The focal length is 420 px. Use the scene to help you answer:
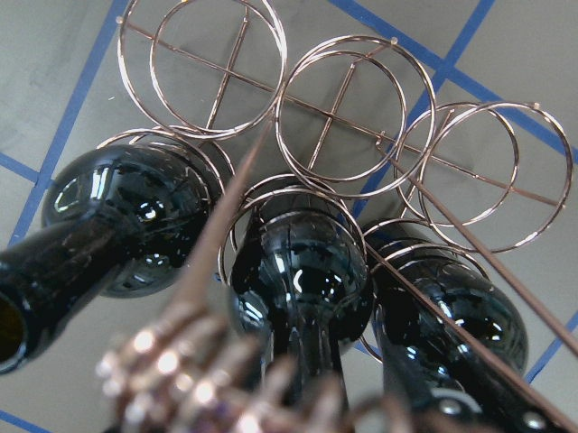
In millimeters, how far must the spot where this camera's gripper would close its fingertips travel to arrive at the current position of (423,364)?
61

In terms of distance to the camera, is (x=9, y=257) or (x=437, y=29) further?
(x=437, y=29)

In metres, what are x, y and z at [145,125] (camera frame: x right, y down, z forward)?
(-0.119, -0.070, 0.334)

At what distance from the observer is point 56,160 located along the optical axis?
340 mm

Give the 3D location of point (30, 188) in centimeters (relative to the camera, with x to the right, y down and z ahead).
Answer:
(-22.0, -2.1, 34.6)

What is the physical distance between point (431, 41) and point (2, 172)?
1.181 ft

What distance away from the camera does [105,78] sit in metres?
0.324

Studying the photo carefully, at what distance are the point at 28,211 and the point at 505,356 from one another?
366mm

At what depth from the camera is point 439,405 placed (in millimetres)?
160

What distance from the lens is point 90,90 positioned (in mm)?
326

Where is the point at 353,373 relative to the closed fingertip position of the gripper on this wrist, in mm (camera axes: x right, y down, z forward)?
(46, 93, 238)

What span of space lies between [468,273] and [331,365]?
11.0 centimetres

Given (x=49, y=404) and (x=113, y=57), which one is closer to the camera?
(x=113, y=57)

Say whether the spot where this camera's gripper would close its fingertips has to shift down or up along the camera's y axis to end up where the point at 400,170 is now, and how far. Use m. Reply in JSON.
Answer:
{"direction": "up", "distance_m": 0.095}

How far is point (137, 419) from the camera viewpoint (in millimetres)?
140

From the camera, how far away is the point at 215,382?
0.152m

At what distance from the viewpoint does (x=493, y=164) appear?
345 mm

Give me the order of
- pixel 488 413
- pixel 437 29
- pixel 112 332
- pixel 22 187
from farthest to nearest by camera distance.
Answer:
pixel 112 332 > pixel 22 187 > pixel 437 29 > pixel 488 413

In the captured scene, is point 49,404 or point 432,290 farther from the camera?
point 49,404

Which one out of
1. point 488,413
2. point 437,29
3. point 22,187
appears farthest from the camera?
point 22,187

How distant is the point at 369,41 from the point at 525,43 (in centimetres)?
12.1

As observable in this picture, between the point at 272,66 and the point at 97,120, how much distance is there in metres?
0.146

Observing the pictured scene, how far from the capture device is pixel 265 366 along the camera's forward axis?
170 mm

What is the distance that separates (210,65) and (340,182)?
13.7 centimetres

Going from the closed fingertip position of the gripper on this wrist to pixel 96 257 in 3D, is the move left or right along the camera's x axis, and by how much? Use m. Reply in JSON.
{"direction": "left", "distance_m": 0.085}

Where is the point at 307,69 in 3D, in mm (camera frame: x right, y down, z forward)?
(10, -112, 323)

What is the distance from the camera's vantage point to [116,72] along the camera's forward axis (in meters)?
0.323
